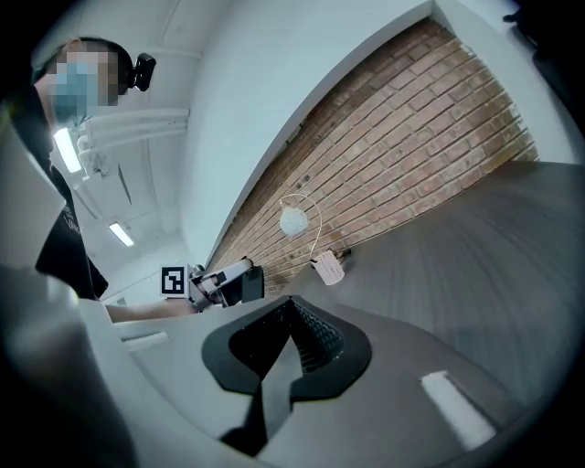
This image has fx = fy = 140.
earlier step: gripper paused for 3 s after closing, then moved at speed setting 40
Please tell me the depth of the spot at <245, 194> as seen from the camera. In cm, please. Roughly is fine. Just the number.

98

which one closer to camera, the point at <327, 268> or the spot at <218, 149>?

point at <327, 268>

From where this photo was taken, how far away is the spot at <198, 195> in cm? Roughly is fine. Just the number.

146

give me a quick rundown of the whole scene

Fisheye view over a grey surface, with a dark gripper at the bottom and a brick wall and white wall behind. A person in a face mask is at the left, and another device with a square black-and-white marker is near the middle. A whitish round item and a pale tag joined by a thin loop are near the brick wall.

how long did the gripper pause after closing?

It paused for 3 s.

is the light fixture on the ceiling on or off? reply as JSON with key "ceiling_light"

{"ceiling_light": "on"}

